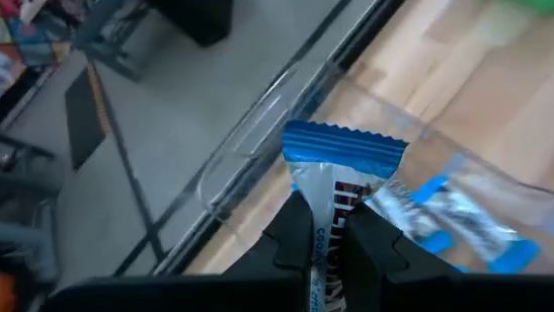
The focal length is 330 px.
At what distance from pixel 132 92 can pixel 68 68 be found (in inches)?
73.08

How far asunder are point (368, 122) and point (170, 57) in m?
2.49

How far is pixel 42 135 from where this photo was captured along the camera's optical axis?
3.50m

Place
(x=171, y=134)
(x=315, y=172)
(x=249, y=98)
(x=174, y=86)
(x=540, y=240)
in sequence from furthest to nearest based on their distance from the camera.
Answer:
(x=174, y=86)
(x=171, y=134)
(x=249, y=98)
(x=540, y=240)
(x=315, y=172)

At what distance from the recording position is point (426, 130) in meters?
0.31

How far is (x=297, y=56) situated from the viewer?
1746 millimetres

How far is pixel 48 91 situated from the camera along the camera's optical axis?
400.9cm

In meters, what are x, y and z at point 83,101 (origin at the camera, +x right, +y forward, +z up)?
(-1.852, 3.216, 0.522)

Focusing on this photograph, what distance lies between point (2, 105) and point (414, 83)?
474.1 cm

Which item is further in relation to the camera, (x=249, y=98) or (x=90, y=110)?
(x=90, y=110)

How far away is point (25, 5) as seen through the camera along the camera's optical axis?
228.5 cm

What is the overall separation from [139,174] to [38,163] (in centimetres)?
149.9

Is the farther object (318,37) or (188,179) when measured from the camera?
(188,179)

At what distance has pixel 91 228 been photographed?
222.5 cm

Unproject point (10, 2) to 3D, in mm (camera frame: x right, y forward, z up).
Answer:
(-2637, 3337, 1525)

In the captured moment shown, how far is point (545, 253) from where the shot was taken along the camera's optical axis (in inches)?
8.78

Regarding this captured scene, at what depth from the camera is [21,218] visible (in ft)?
8.79

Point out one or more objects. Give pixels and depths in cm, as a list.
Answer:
- blue-and-white wrapped candy bar (333, 183): 8.3 cm
